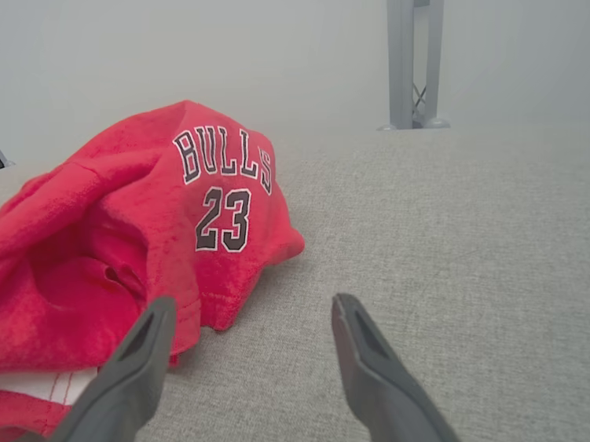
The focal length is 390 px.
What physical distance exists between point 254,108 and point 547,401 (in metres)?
0.64

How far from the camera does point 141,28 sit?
66.3cm

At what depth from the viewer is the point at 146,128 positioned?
201mm

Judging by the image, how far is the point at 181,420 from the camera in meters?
0.16

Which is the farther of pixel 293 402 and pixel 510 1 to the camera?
pixel 510 1

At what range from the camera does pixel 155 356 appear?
0.08 m

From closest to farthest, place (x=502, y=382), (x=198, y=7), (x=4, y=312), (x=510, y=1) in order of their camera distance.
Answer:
(x=4, y=312), (x=502, y=382), (x=510, y=1), (x=198, y=7)

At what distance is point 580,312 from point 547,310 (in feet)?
0.04

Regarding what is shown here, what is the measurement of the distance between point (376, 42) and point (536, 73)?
0.22 meters

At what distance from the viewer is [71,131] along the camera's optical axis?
0.83 meters

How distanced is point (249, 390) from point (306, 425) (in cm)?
2.9

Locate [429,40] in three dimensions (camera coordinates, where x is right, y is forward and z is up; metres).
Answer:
(0.191, 0.595, 0.259)

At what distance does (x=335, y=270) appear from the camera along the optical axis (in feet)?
0.70

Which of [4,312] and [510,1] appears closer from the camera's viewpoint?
[4,312]

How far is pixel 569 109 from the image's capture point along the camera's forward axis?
23.69 inches

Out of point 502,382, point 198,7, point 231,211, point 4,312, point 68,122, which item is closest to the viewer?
point 4,312

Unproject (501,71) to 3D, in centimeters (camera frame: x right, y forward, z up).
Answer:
(29.1, 59.5, 21.2)

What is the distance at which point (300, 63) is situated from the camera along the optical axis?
64.5 cm

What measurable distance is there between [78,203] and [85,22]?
0.69m

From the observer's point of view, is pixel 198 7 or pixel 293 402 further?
pixel 198 7

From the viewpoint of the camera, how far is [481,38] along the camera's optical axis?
577 mm

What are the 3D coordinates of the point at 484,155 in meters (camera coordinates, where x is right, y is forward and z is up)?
(0.137, 0.304, 0.048)

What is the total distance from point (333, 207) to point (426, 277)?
84 millimetres
